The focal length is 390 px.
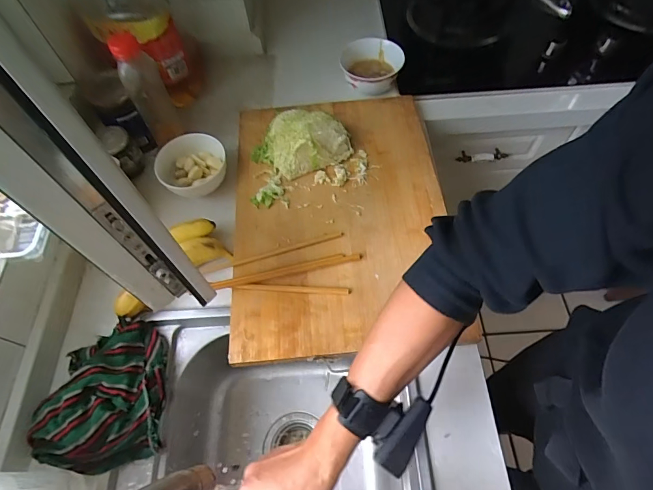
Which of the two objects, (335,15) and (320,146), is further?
(335,15)

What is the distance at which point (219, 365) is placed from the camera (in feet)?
2.167

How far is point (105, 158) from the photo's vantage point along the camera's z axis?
0.791ft

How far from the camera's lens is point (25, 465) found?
47.6cm

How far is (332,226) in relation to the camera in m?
0.611

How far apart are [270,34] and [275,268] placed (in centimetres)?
94.0

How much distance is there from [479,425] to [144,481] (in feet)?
1.379

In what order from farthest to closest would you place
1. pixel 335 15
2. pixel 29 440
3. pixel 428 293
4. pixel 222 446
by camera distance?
pixel 335 15, pixel 222 446, pixel 29 440, pixel 428 293

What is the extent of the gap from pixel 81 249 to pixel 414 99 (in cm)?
65.1

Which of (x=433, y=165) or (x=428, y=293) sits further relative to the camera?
(x=433, y=165)

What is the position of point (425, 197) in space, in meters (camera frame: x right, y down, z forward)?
(0.160, -0.077, 0.634)

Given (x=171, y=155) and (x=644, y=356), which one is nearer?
(x=644, y=356)

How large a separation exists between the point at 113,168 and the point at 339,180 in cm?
43.7

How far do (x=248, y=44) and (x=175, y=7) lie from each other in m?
0.151

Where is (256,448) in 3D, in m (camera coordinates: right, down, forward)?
(-0.116, 0.338, 0.651)

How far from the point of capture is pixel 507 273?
28.3cm

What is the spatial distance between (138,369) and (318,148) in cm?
41.8

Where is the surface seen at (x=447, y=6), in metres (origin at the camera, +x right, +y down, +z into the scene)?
(0.250, -0.493, 0.810)

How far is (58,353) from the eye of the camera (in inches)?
21.33

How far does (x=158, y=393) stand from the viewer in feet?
1.696

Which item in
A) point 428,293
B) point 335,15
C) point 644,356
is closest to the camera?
point 644,356

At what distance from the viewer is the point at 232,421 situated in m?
0.653

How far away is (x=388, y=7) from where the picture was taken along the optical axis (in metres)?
1.060
